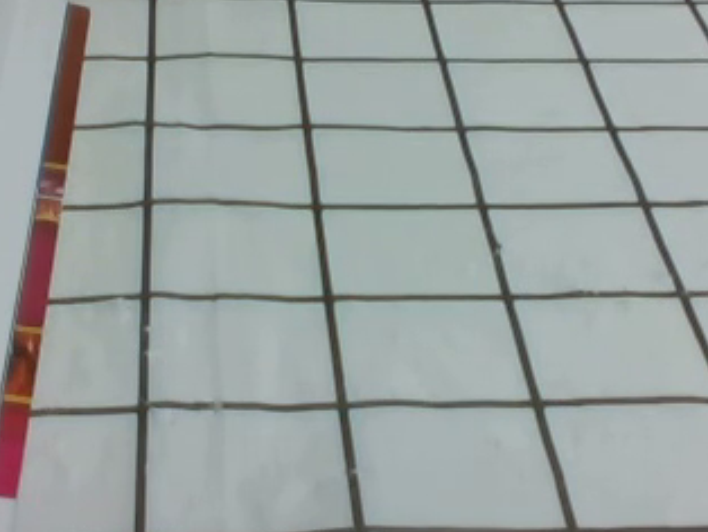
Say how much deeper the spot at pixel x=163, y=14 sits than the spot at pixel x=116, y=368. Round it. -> 13 centimeters
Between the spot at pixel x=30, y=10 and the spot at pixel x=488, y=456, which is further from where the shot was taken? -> the spot at pixel x=30, y=10
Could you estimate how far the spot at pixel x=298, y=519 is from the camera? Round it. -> 31 centimeters
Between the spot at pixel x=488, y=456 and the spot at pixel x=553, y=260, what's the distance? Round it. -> 8 centimeters
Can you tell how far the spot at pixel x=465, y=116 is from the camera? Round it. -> 44 centimeters
